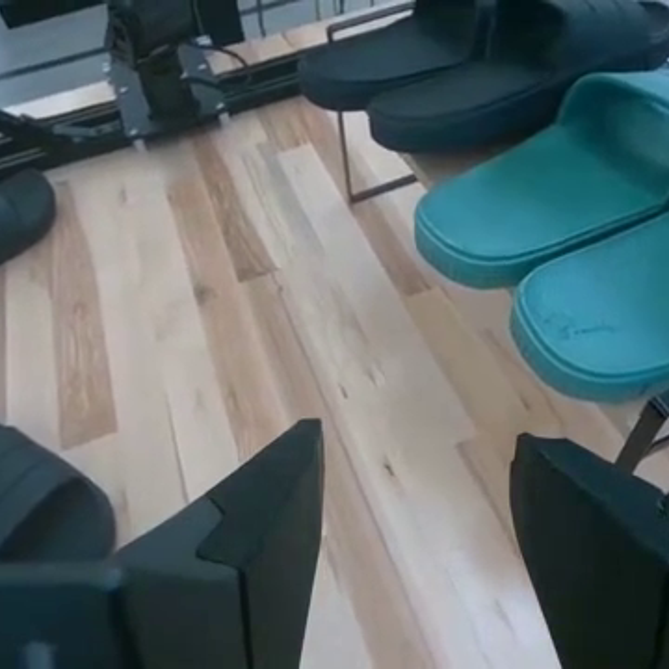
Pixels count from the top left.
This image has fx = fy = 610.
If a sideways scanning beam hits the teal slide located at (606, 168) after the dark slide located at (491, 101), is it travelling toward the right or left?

right

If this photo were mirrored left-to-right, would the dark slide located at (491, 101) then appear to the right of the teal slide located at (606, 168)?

yes

